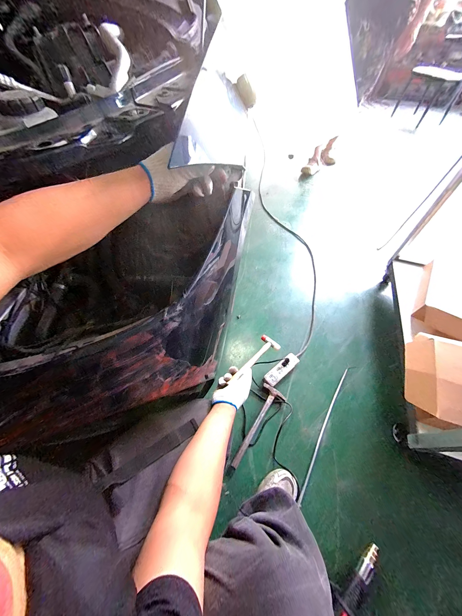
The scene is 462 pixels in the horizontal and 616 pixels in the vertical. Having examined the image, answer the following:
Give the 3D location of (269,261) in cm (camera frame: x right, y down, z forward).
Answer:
(23.1, -27.8, 128.1)

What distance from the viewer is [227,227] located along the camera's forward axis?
46.0 centimetres

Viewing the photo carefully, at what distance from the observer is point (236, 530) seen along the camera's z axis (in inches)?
13.73

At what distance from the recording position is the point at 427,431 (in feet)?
2.162

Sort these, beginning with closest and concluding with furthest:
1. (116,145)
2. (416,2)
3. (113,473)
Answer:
(116,145)
(113,473)
(416,2)

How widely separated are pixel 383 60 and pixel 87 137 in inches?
89.73

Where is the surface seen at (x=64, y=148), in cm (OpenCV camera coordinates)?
(-25.2, -24.1, 32.5)

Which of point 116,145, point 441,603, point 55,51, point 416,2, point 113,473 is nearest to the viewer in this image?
point 116,145

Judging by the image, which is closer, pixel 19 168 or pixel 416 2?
pixel 19 168

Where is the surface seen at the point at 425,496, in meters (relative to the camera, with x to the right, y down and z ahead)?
(0.728, 0.708, 0.807)

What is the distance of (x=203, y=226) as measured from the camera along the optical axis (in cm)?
49.6

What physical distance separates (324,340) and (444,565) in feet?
2.450

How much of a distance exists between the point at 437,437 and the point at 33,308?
1.103 metres

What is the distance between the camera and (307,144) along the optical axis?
6.245 ft

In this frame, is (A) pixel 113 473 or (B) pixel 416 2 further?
(B) pixel 416 2

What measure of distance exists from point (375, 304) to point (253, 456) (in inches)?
39.10

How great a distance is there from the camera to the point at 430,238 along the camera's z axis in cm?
119.6

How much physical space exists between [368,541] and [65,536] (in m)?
0.815

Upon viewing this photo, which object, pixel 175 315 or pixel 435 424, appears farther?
pixel 435 424

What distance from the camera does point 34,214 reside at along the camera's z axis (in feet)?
0.943

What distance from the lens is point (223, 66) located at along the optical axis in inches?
50.41

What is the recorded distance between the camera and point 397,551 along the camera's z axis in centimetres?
70.6

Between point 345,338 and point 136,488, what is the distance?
0.973m
